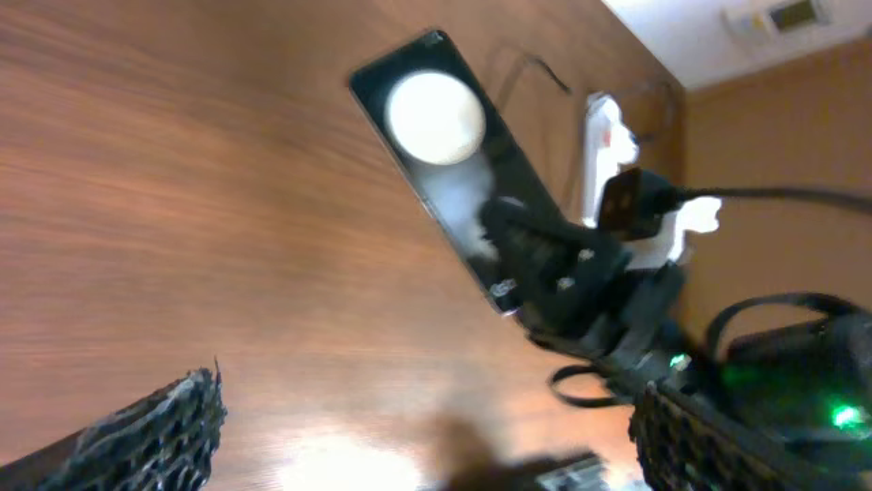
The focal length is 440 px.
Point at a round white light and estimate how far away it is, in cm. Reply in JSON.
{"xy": [433, 111], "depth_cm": 25.0}
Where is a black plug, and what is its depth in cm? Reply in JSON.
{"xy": [641, 197], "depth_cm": 27.5}
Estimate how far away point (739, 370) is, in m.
0.24
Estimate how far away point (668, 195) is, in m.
0.27
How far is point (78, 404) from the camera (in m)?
0.27
